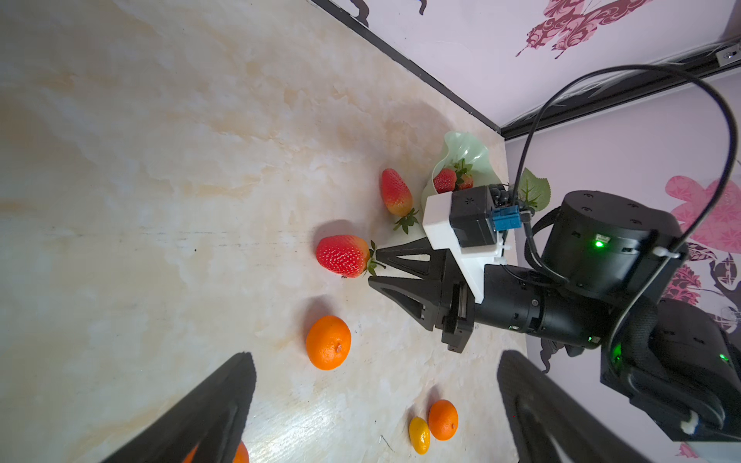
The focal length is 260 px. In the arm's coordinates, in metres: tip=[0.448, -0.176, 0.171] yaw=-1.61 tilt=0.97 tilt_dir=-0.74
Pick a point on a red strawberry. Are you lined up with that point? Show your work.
Red strawberry: at (444, 182)
Spot straight below the gripper: (234, 322)
Error right in the image ~ 0.268 m
Error up in the image ~ 0.168 m
Image right, in the arm's axes = (cos(yaw), sin(yaw)) = (cos(-1.61), sin(-1.61)) = (-0.039, -0.999)
Image up, in the arm's axes = (-sin(yaw), cos(yaw)) = (0.999, -0.039)
Move = error right * image right + error up * image up = 0.268 * (-0.039, -0.999) + 0.168 * (0.999, -0.039) = (0.157, -0.274) m
Goal = tip + move = (0.448, -0.176) + (0.157, -0.274) = (0.605, -0.450) m
Distance to move = sqrt(0.157**2 + (-0.274)**2) = 0.316 m
Lined up (within 0.02 m)? 0.316 >= 0.02, so no
